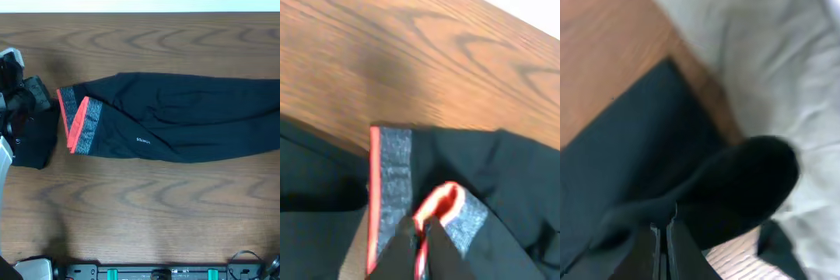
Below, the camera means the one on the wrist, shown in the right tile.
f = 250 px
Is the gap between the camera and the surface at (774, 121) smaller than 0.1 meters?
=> no
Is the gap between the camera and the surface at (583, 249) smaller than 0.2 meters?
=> no
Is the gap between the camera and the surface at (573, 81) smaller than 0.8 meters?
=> yes
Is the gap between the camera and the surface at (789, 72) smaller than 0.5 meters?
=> yes
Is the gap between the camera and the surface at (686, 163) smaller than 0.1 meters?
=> no
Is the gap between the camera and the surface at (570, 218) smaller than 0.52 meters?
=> yes
